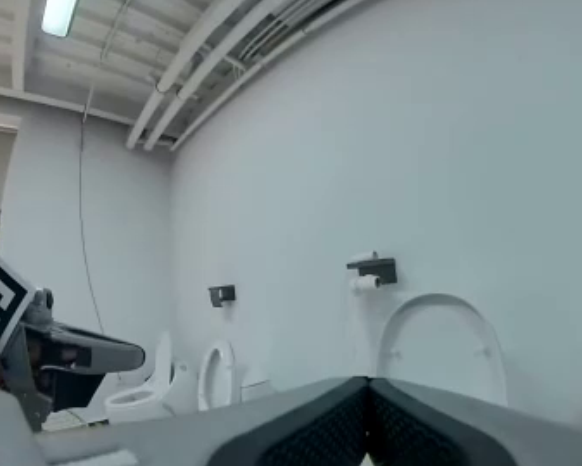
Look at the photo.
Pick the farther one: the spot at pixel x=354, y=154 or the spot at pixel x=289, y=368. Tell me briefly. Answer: I think the spot at pixel x=289, y=368.
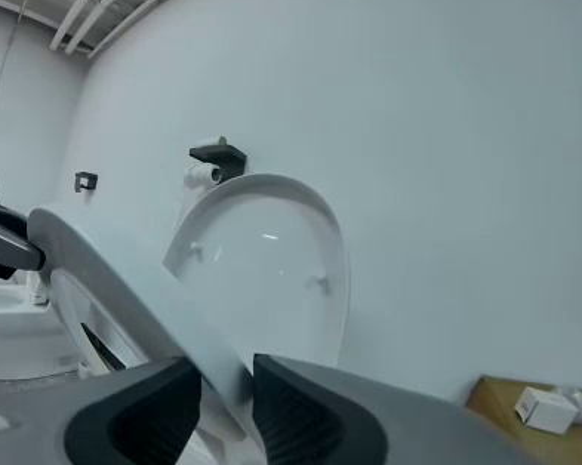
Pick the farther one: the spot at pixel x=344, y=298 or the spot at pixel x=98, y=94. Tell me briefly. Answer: I think the spot at pixel x=98, y=94.
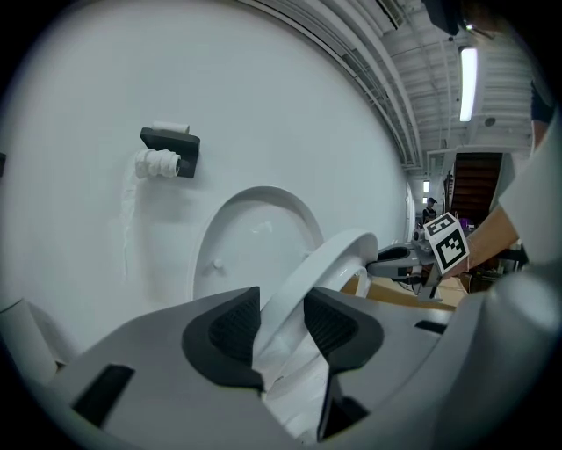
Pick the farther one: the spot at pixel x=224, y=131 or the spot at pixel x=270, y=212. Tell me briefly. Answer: I think the spot at pixel x=224, y=131.
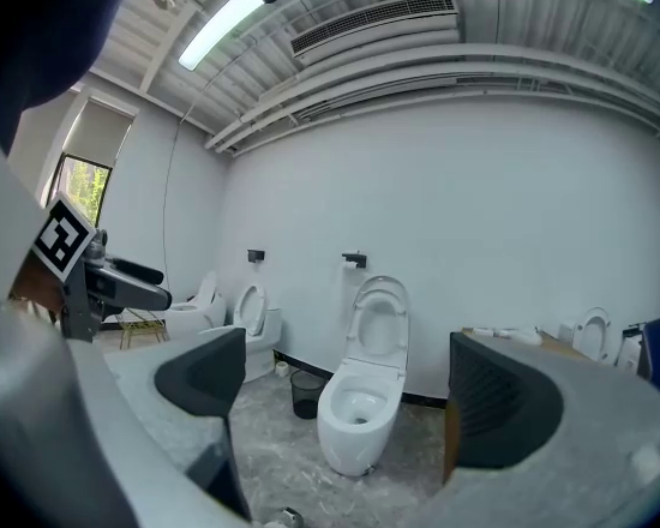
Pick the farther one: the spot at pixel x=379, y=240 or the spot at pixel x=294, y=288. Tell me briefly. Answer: I think the spot at pixel x=294, y=288.
